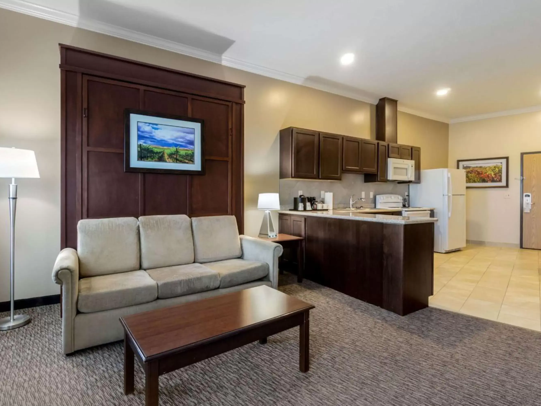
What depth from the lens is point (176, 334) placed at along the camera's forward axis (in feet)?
5.02

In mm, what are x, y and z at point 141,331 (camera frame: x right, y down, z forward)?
(-703, 700, 1564)

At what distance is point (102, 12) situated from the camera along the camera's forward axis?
299 centimetres

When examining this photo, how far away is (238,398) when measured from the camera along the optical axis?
167 cm

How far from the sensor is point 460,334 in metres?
2.42

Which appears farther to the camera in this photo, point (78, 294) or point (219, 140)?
point (219, 140)

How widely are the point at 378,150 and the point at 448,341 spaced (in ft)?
12.2

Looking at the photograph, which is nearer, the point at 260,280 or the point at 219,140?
the point at 260,280

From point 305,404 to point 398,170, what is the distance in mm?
4904

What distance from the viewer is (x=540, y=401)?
1626 mm

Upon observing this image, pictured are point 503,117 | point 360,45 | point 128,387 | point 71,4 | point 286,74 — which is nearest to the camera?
point 128,387

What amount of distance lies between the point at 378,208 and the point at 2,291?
5.57 m

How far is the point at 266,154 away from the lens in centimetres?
439

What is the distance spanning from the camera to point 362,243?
3.18m

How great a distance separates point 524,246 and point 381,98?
14.7 feet

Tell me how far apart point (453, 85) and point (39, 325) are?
648 centimetres

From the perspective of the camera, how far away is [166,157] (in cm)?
344

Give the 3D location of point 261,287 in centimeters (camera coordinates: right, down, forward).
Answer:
(-7, 70, 239)

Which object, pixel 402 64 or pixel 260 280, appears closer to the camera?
pixel 260 280

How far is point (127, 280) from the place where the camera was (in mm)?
2407

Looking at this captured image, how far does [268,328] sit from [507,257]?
223 inches

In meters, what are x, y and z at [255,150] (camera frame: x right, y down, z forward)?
(-0.23, -0.78, 4.27)

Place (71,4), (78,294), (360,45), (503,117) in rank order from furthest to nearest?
(503,117)
(360,45)
(71,4)
(78,294)
